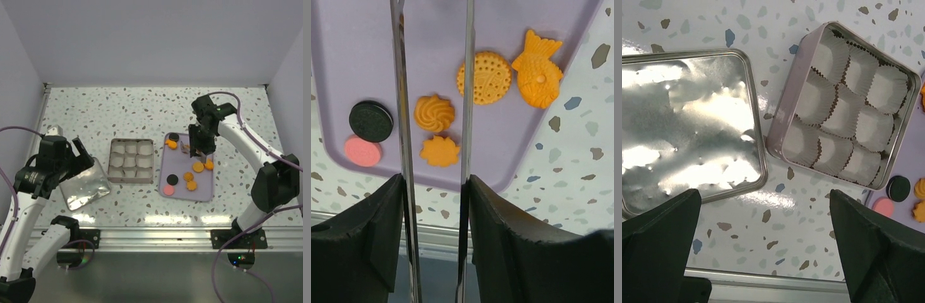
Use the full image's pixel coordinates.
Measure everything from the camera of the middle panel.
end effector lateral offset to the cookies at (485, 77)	4.2cm to the right
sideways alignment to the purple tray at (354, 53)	7.5cm to the left
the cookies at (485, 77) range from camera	22.2cm
